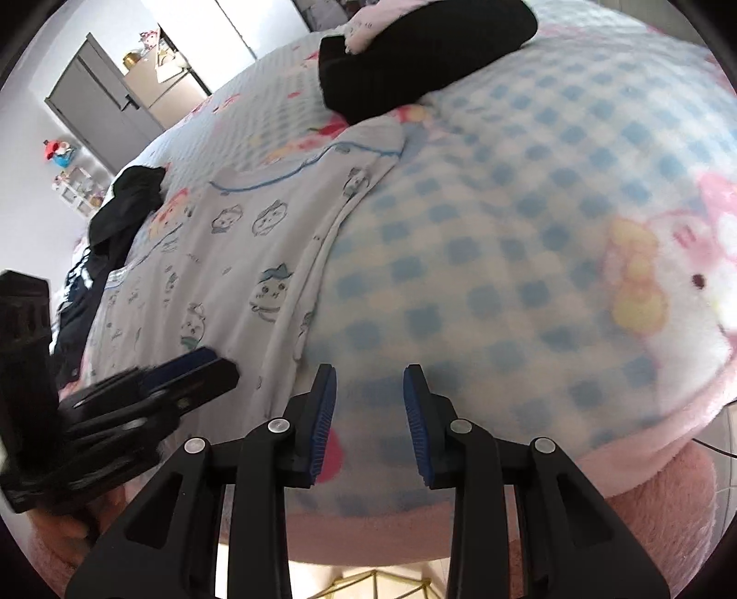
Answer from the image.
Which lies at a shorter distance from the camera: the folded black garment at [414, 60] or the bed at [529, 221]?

the bed

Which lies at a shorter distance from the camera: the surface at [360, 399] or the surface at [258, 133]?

the surface at [360, 399]

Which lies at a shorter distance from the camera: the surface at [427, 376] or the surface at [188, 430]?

the surface at [427, 376]

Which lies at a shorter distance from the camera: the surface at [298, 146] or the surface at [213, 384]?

the surface at [213, 384]

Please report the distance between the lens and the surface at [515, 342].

around 4.4 inches

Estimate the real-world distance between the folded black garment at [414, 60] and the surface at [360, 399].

around 12.7 inches

